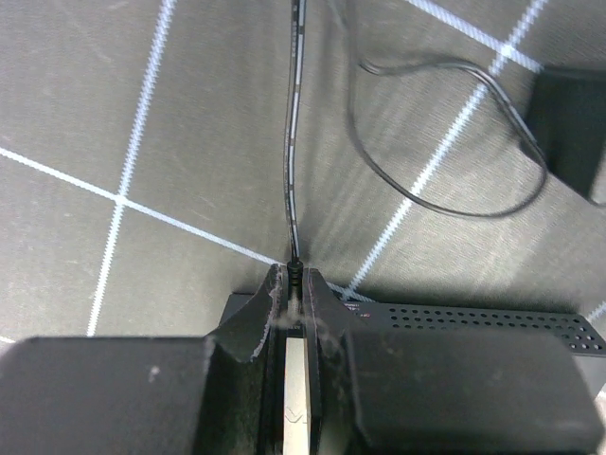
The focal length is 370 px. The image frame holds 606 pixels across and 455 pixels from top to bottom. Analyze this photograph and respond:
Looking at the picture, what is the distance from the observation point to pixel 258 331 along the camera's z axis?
0.272ft

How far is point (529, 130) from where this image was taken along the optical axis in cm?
12.6

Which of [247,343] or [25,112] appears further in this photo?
[25,112]

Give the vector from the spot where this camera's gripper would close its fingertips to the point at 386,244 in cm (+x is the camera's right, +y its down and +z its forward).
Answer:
(3.7, -1.2, 0.4)

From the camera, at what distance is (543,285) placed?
0.158m

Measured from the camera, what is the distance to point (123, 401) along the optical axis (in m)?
0.030

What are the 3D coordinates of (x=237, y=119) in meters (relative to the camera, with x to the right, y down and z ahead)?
(-0.024, -0.039, 0.133)

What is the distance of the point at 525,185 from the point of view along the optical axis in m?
0.138

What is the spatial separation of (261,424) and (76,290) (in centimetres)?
15.2

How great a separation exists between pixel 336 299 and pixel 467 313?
0.275 ft

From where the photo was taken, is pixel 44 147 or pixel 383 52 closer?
pixel 383 52

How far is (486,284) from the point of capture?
160 mm

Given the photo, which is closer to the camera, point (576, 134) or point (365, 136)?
point (576, 134)

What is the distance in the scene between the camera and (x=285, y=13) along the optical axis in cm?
11.6

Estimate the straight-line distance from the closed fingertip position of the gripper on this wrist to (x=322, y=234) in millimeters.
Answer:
20

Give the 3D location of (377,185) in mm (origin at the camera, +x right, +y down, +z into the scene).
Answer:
(28, -17, 141)

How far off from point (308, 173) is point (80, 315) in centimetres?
13.4

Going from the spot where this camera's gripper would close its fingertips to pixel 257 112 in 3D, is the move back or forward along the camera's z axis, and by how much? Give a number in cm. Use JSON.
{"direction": "back", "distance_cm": 1.8}

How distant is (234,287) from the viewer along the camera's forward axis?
16.8 centimetres

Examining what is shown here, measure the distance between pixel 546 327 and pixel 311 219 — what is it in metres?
0.110

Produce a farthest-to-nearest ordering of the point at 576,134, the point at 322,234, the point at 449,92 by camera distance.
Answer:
1. the point at 322,234
2. the point at 449,92
3. the point at 576,134

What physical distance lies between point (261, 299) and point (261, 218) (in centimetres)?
5.1

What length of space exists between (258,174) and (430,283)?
87mm

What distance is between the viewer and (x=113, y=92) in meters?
0.130

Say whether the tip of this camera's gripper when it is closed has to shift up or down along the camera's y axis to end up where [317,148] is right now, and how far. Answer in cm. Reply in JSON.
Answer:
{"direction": "up", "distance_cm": 4.8}

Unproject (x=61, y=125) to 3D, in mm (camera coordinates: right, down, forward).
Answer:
(-90, -39, 137)

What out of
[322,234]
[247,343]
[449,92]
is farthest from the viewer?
[322,234]
